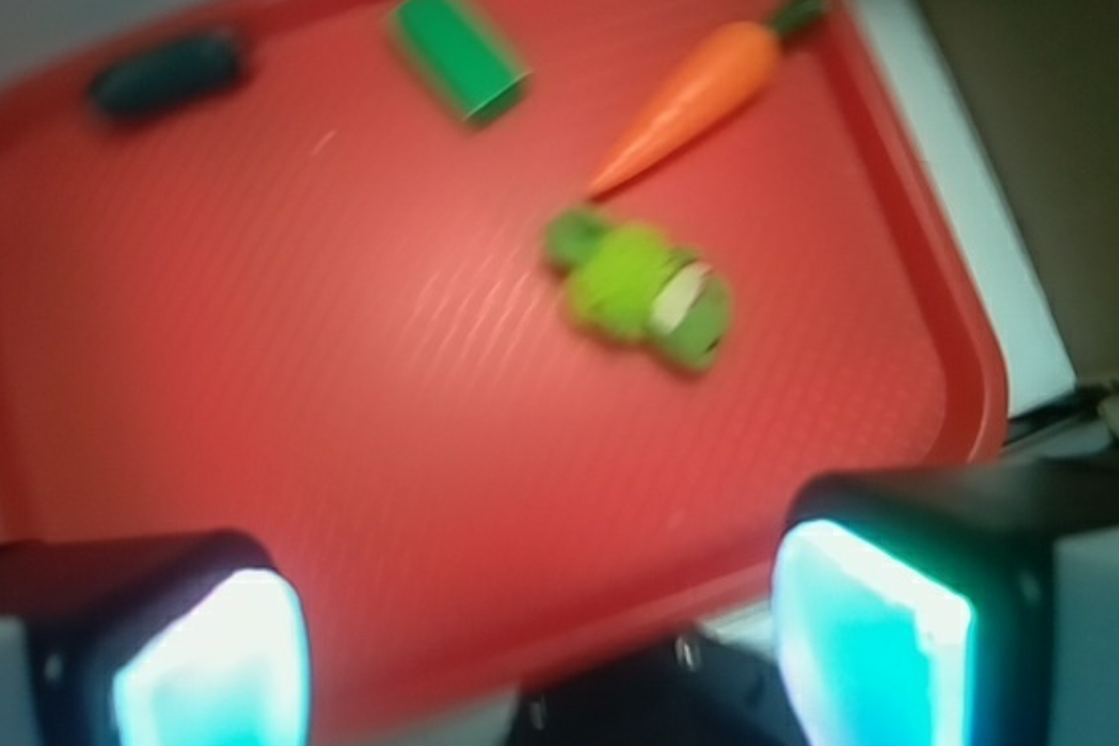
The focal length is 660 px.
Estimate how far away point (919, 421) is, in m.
0.267
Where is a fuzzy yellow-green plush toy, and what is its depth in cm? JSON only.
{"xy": [639, 286], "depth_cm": 24.3}
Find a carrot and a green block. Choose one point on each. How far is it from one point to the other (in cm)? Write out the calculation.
Carrot: at (695, 96), depth ≈ 26.3 cm
Green block: at (459, 50), depth ≈ 27.3 cm
Offset in the image plane ≈ 10.0 cm
Depth offset = 27.3 − 26.3 = 1.0 cm
Distance = √(offset in the image plane² + depth offset²) = √(10.0² + 1.0²) = 10.0 cm
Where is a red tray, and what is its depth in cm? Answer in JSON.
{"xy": [183, 350], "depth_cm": 26.8}
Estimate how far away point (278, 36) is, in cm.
28.7
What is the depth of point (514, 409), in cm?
26.6
